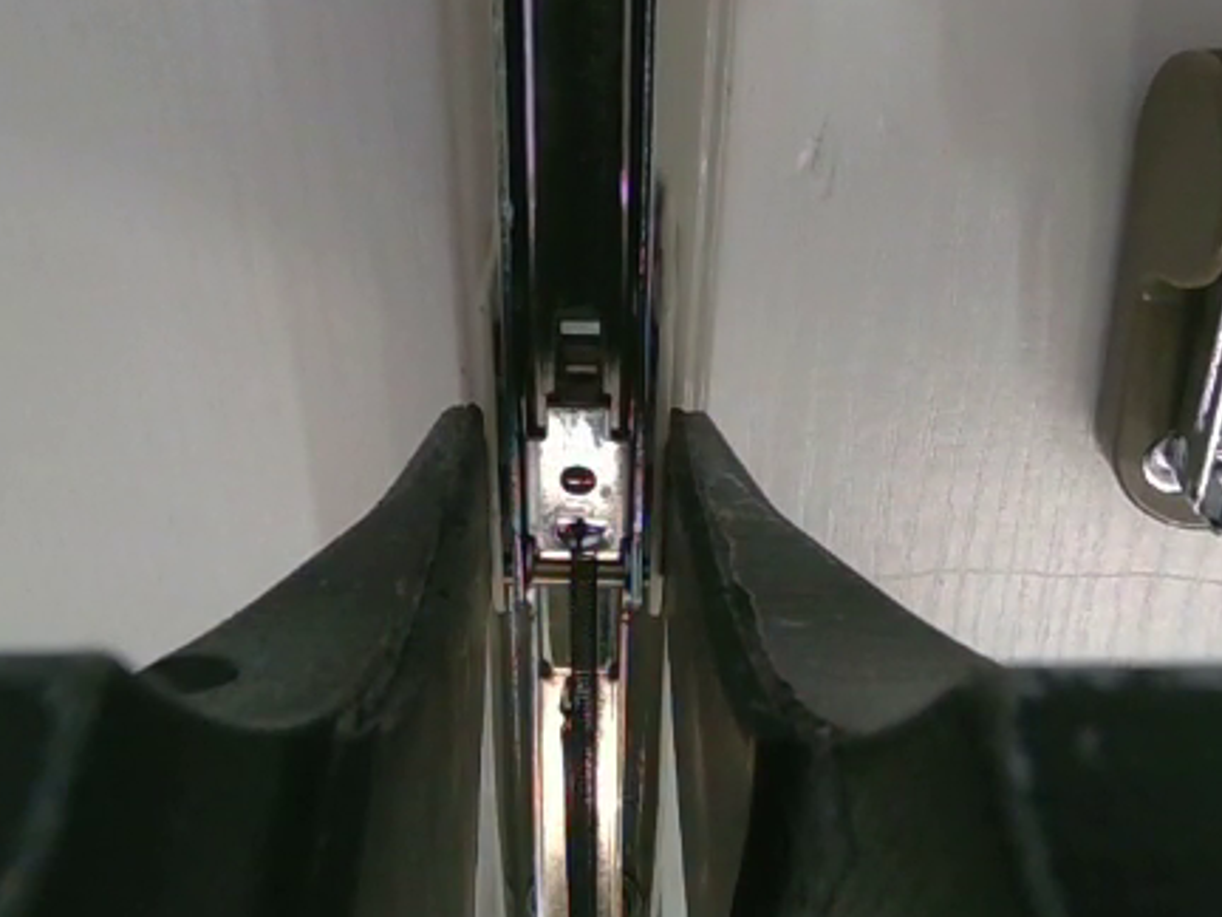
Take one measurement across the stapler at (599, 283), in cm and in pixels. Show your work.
True span ≈ 1.7 cm
Endpoints: (496, 283), (657, 283)
Apparent span = 657 - 496 = 161 px
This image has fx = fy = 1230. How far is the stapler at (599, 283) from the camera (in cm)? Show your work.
Depth = focal length * true span / apparent span = 1230 * 1.7 / 161 = 13.0 cm
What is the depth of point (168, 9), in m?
0.147
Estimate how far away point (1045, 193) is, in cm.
15.1
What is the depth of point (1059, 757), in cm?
3.3
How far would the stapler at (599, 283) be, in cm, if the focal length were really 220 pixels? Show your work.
Depth = focal length * true span / apparent span = 220 * 1.7 / 161 = 2.3 cm
